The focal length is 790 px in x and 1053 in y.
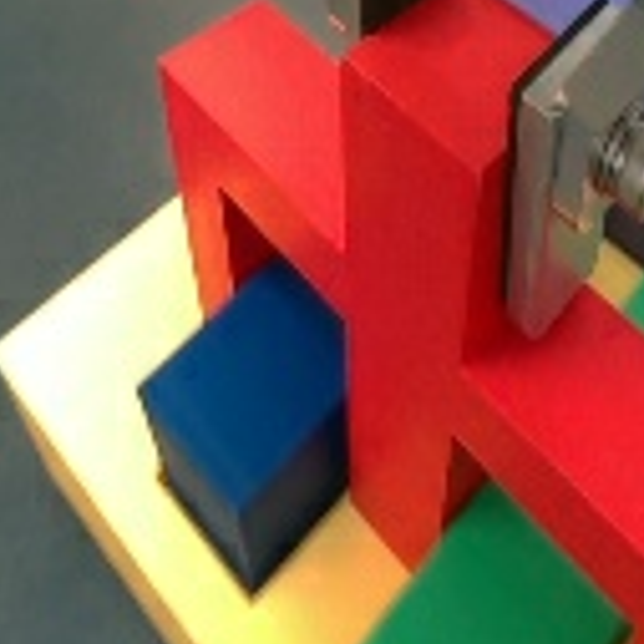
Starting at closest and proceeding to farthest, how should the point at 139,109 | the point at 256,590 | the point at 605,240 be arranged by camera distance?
the point at 256,590
the point at 605,240
the point at 139,109

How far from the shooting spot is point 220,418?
180 mm

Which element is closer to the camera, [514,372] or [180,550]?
[514,372]

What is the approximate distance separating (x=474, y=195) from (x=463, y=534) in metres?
0.068

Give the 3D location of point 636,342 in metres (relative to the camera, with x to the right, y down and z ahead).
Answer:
(0.055, 0.003, 0.132)

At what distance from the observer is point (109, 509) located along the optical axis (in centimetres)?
20.8

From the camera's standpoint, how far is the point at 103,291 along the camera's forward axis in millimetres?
245

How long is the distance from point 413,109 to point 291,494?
0.282 feet

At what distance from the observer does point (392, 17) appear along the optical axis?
0.130 meters

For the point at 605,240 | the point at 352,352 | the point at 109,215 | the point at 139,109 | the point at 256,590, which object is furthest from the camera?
the point at 139,109

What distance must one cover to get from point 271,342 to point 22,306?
163 millimetres

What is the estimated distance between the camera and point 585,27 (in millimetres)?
112

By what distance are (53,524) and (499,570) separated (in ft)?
0.554

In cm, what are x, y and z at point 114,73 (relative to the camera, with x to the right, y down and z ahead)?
(-9.4, -8.5, 38.3)

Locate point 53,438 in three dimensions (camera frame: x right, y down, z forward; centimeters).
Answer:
(-7.1, 2.4, 22.1)

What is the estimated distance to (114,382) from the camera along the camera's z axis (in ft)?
0.748

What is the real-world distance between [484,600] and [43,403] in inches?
5.21

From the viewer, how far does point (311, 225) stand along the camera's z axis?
0.157 metres

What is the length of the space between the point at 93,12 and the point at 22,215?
0.341 feet

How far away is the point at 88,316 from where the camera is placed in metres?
0.240

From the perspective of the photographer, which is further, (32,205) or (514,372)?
(32,205)

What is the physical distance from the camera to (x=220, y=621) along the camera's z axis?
0.189 metres

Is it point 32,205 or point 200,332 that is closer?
point 200,332
